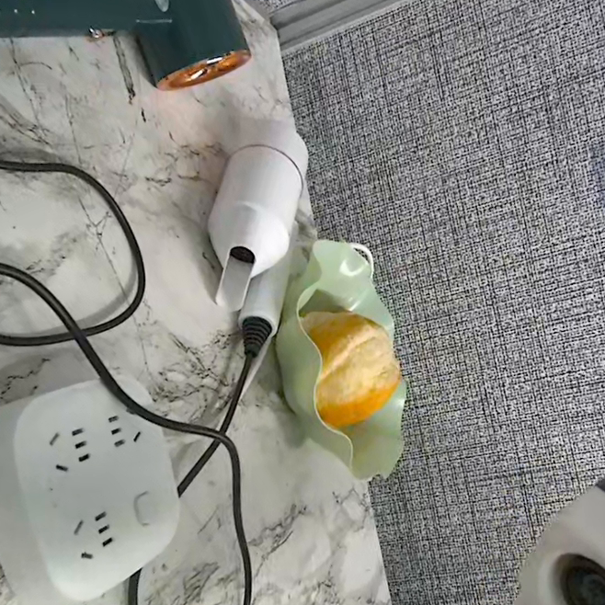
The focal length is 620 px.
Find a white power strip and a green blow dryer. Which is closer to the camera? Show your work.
White power strip: at (75, 483), depth ≈ 29.6 cm
Green blow dryer: at (161, 0), depth ≈ 41.2 cm
Comparison: 29.6 < 41.2
Closer to the camera: white power strip
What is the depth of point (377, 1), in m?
0.733
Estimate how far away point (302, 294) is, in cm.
51.1
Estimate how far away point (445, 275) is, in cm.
74.3
